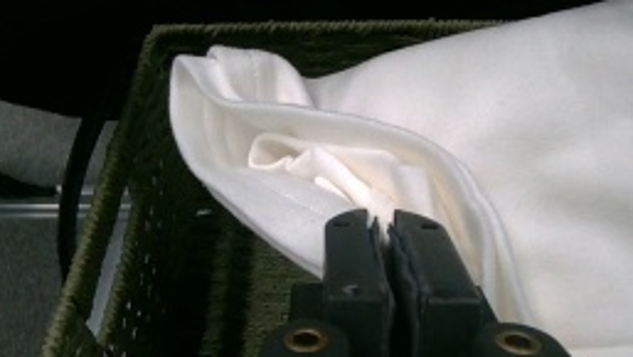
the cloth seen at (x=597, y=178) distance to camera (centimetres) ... 14.4
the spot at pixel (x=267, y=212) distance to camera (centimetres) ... 12.4
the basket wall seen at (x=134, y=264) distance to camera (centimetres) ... 26.4
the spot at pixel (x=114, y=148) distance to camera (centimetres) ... 24.7
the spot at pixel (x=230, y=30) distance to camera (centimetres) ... 29.8
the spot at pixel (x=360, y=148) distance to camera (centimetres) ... 14.5
